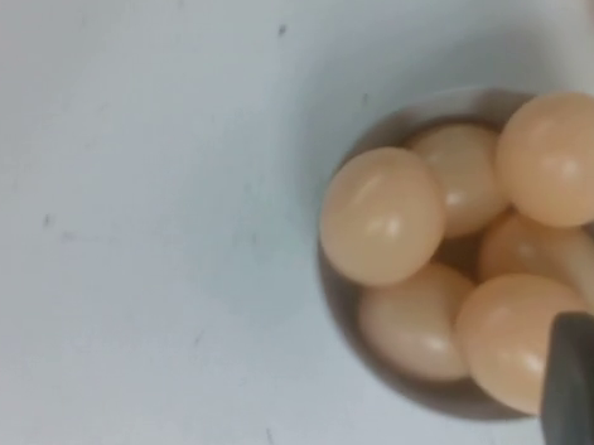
The camera's distance to the point at 95,369 comes out to 31.4 cm.
Measured from the camera, the point at 474,20 is 34.5 cm away.
From the look of it, the point at 300,314 is 31.7 cm from the camera.
The camera sees the point at 276,264 at a depth of 32.2 cm.
The distance from the camera to the point at 51,422 is 31.0 cm.
The point at 278,433 is at a depth of 30.6 cm.
